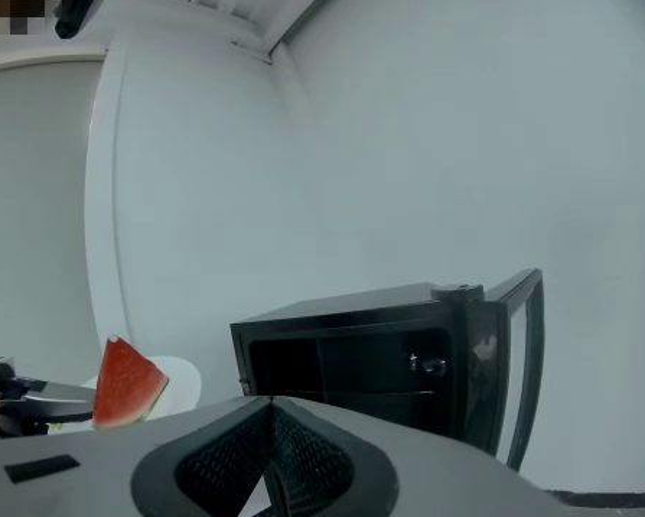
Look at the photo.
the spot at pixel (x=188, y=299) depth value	63.1cm.
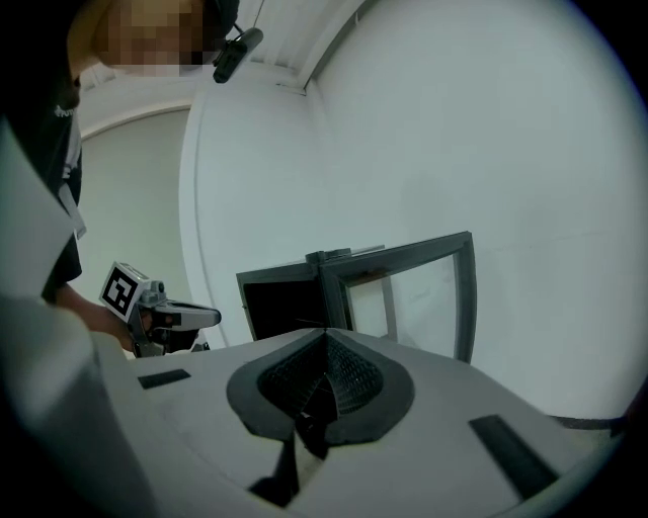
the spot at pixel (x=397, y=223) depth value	76.8cm.
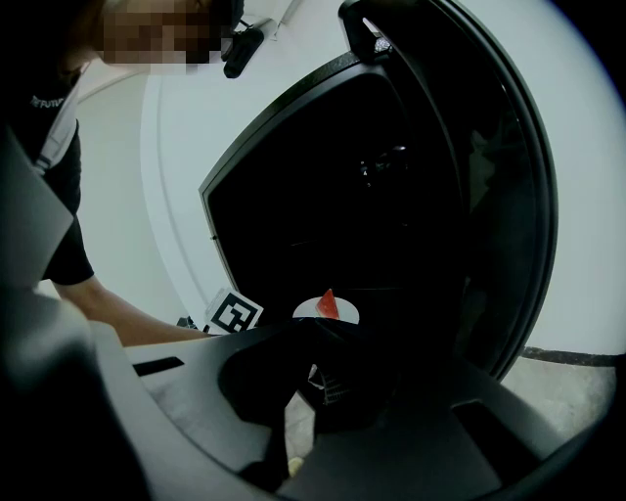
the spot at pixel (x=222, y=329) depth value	17.9cm.
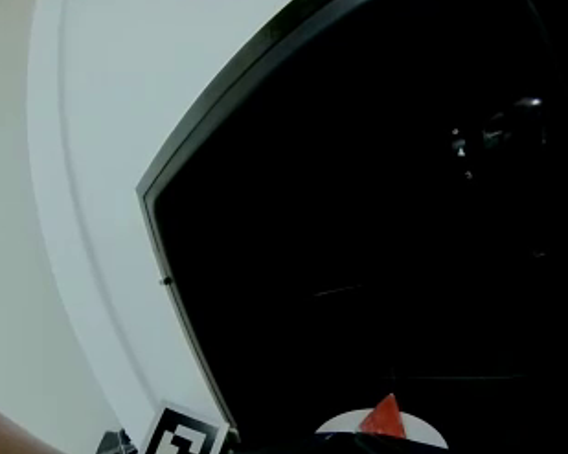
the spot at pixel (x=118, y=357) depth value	57.8cm.
